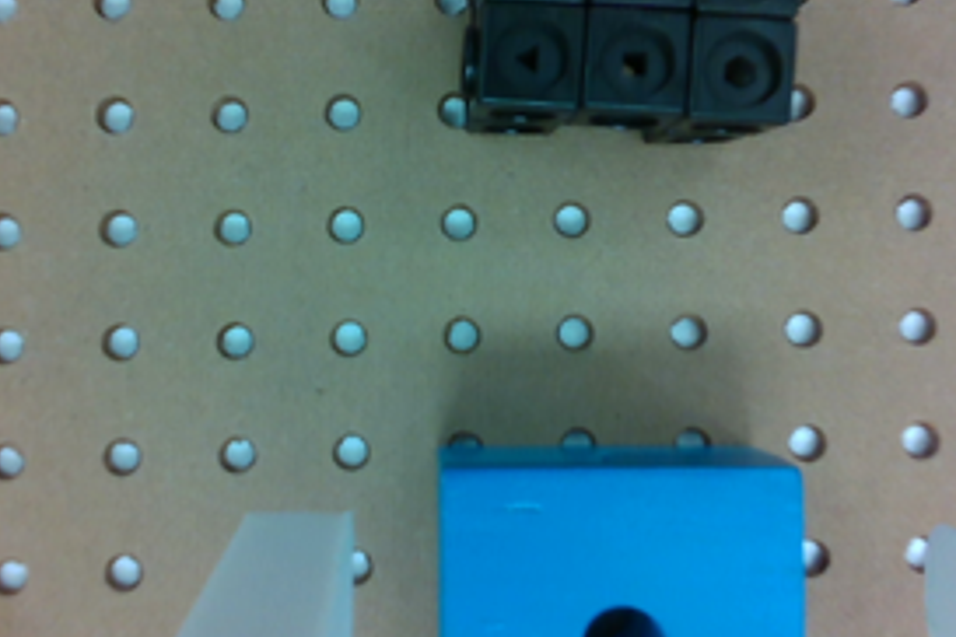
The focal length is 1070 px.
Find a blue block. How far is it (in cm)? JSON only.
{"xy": [684, 540], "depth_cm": 20.8}
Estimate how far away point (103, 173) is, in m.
0.239
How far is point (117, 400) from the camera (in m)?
0.238
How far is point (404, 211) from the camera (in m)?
0.239
